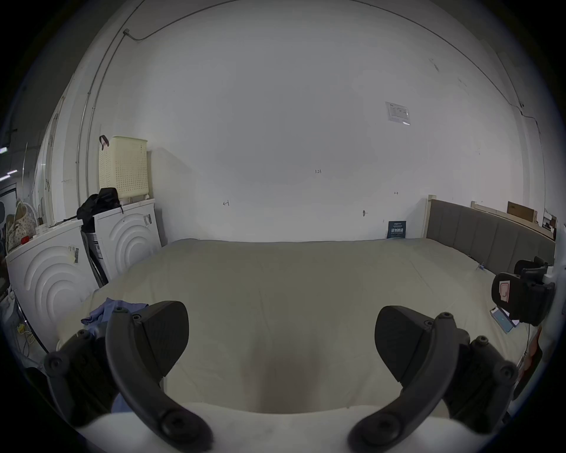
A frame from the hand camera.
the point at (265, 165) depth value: 104.9 cm
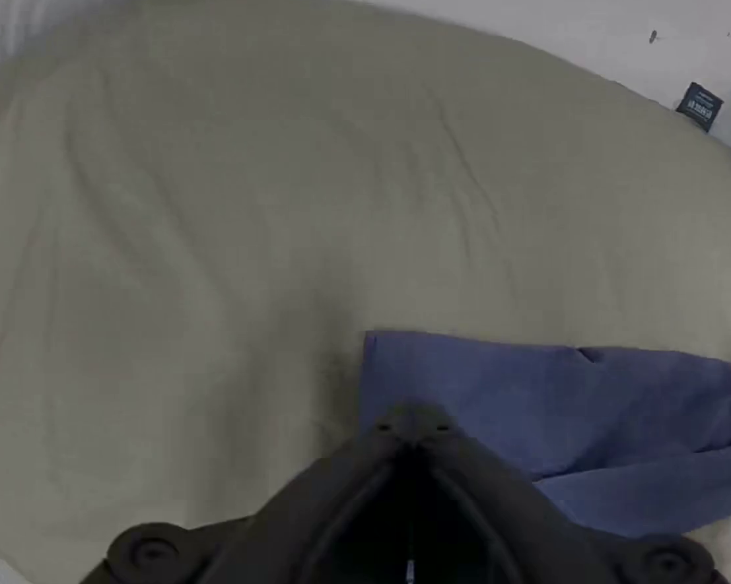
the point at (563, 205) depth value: 34.0 cm
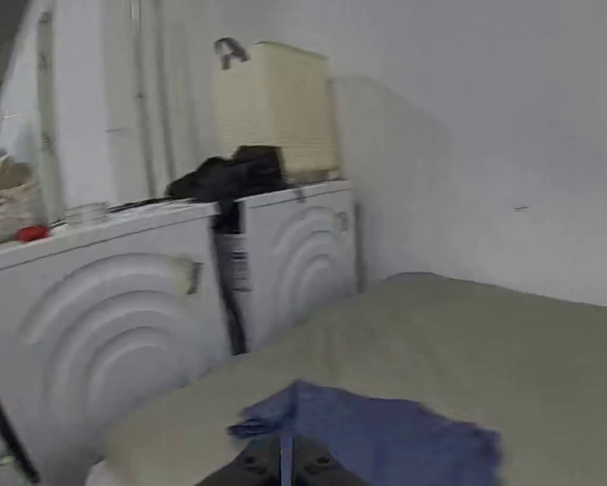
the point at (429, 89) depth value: 118.0 cm
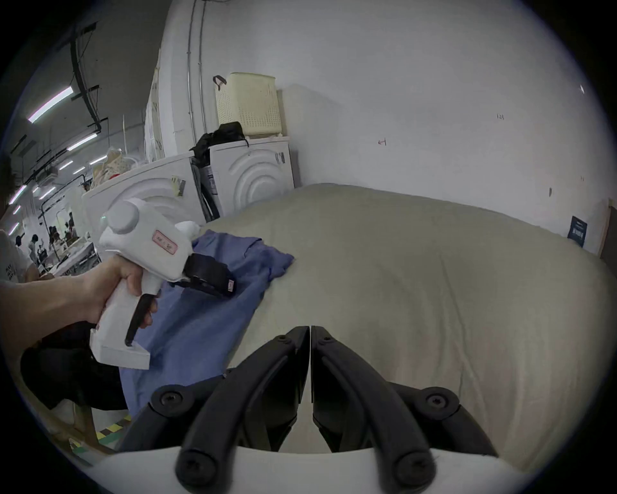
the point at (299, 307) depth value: 25.7 cm
